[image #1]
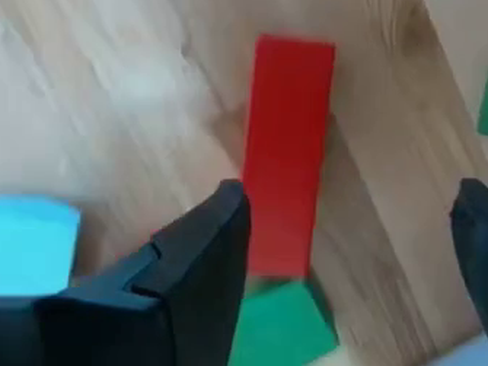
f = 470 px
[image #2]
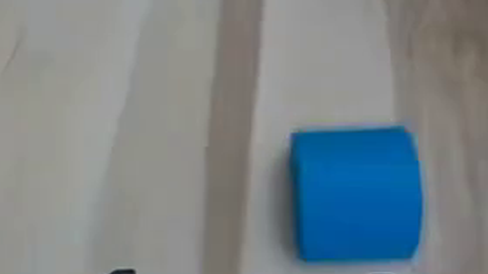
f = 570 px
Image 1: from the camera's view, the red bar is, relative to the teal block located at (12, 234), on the right.
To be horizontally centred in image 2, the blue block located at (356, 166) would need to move left.
